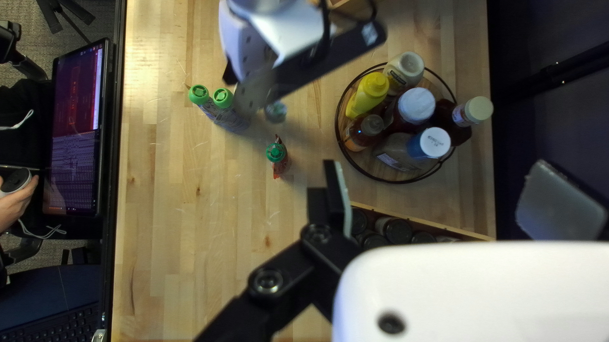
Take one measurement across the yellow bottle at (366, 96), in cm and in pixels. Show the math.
True size ≈ 4.2 cm
Edge pixels: (356, 90), (378, 103)
Apparent size = √((378 - 356)² + (103 - 90)²) = 26 px
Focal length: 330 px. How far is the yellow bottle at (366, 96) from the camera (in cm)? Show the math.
Depth = focal length · true size / apparent size = 330 · 4.2 / 26 = 53.3 cm
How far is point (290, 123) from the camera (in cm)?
68.8
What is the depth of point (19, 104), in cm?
86.8
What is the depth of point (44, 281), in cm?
85.4
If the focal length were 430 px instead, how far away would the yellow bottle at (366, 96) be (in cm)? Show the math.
Depth = focal length · true size / apparent size = 430 · 4.2 / 26 = 69.5 cm
